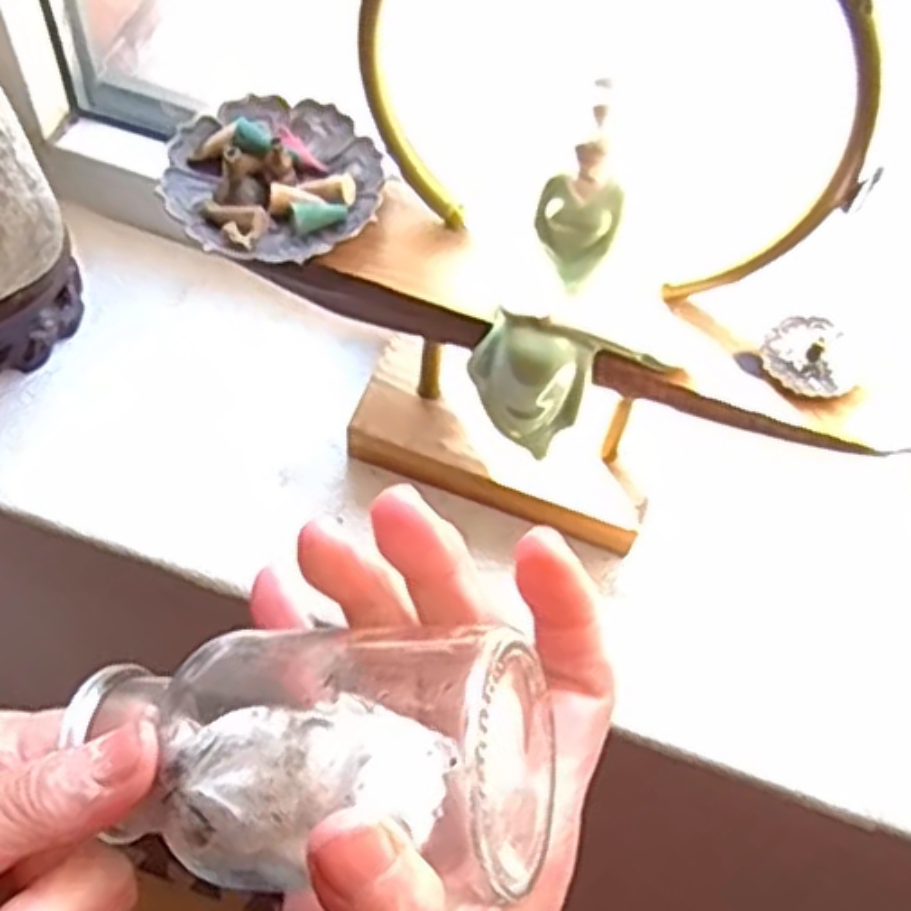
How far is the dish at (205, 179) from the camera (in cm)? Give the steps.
Endpoints: (159, 181), (385, 179)
True span ~ 8.4 cm
Span in the image = sqrt((385 - 159)**2 + (181 - 179)**2) = 226 px
Focal length ~ 1080 px
Distance from the camera = focal length * true span / span in the image = 1080 * 8.4 / 226 = 40.1 cm
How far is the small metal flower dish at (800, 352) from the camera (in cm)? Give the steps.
Endpoints: (759, 358), (848, 358)
True span ~ 3.2 cm
Span in the image = 848 - 759 = 89 px
Distance from the camera = focal length * true span / span in the image = 1080 * 3.2 / 89 = 38.8 cm
